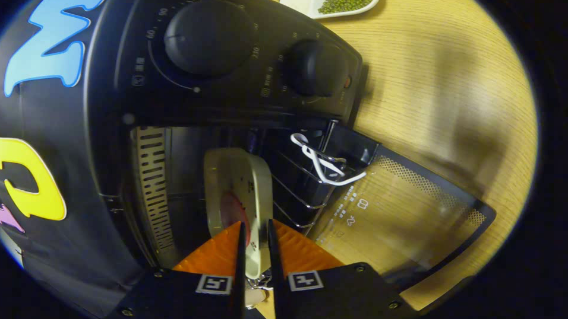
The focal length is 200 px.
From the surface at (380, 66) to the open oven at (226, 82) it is 5.6 inches.
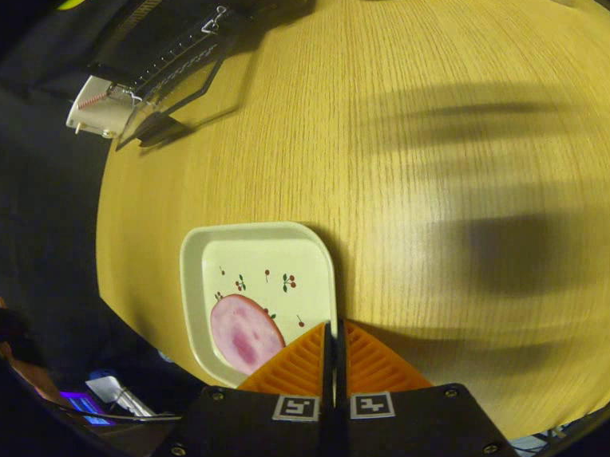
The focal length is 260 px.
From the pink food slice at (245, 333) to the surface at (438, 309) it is 5.8 inches.
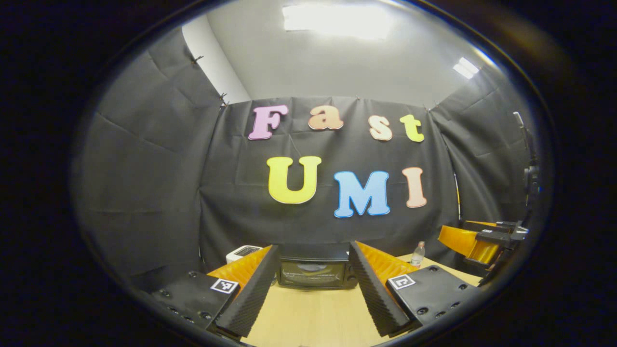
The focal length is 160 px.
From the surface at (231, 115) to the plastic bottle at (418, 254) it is 64.8 inches.
